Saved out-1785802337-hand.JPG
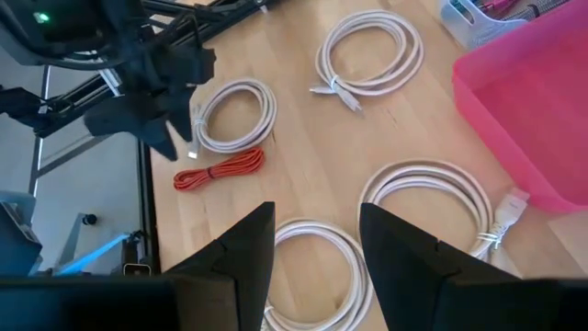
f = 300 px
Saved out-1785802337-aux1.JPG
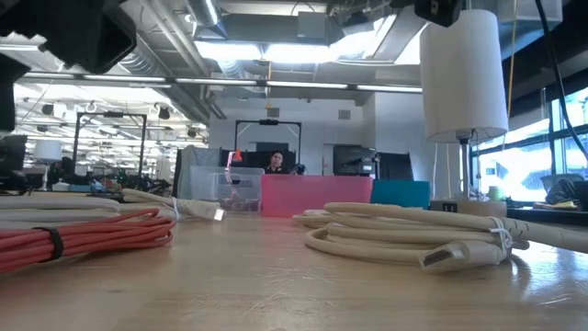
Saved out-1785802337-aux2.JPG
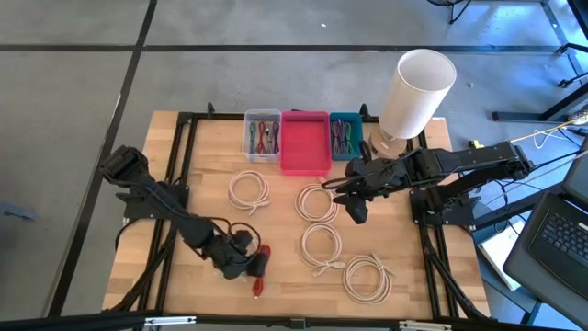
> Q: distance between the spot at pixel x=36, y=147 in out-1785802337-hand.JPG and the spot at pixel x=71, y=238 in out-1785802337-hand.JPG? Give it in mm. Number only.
1000
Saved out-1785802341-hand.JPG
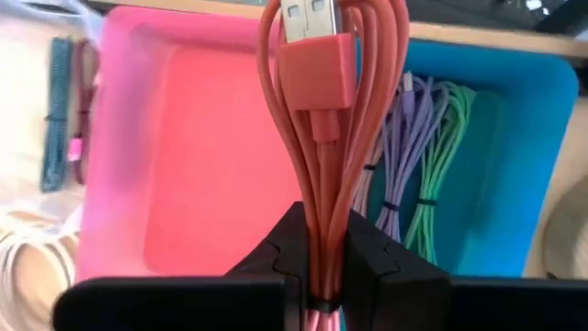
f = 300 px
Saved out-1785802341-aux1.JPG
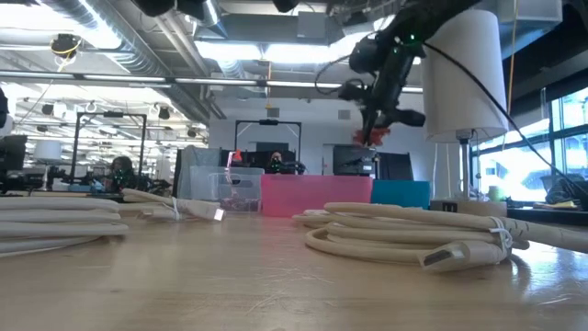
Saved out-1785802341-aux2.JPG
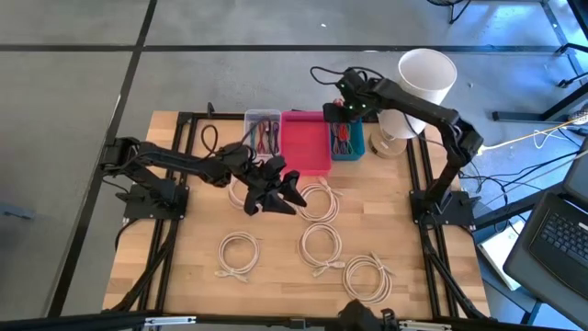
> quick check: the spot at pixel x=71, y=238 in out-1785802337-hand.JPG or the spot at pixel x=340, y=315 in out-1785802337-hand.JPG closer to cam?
spot at pixel x=340, y=315 in out-1785802337-hand.JPG
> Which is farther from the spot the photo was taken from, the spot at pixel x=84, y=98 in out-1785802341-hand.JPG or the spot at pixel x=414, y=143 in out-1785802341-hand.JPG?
spot at pixel x=84, y=98 in out-1785802341-hand.JPG
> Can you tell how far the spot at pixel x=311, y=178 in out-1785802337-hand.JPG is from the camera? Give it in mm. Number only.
409
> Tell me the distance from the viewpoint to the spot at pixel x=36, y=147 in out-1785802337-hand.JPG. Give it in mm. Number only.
2264
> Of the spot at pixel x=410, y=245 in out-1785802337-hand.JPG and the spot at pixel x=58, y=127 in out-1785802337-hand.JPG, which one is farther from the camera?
spot at pixel x=58, y=127 in out-1785802337-hand.JPG
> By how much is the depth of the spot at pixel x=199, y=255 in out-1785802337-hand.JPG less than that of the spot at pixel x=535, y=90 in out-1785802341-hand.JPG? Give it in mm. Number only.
108
